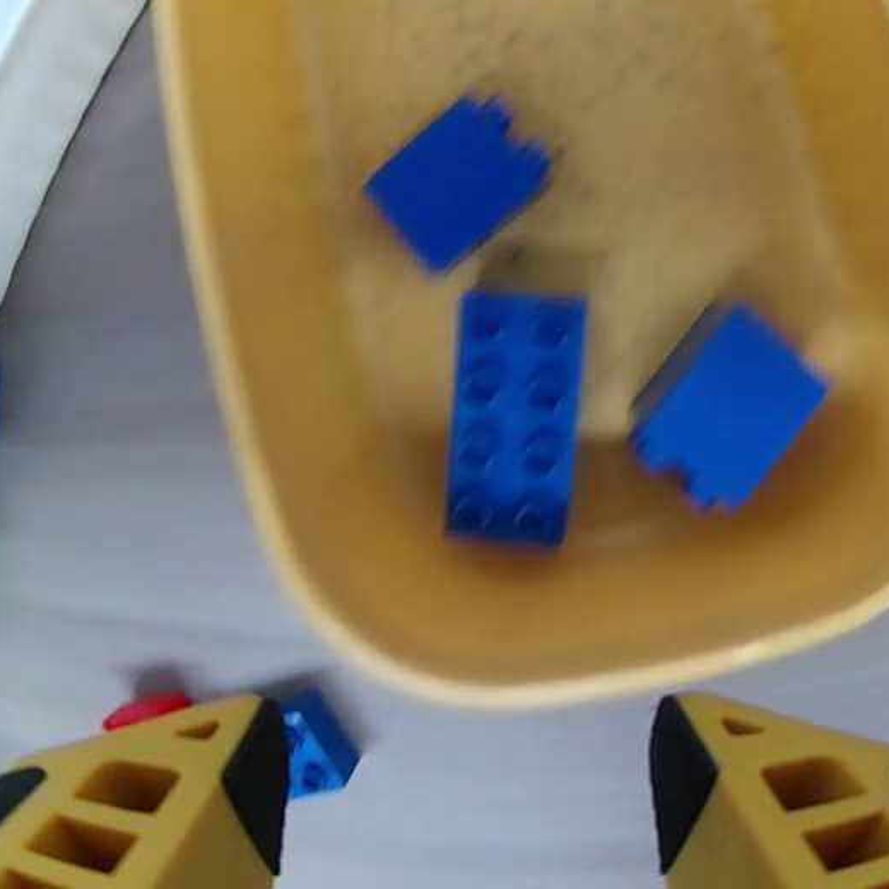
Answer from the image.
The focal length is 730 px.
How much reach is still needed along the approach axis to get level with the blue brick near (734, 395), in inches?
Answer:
Around 3.3 inches.
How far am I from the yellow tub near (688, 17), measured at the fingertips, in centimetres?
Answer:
Around 18.5 centimetres.
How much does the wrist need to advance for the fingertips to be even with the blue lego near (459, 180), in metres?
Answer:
Around 0.126 metres.
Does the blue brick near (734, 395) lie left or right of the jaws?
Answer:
Right.
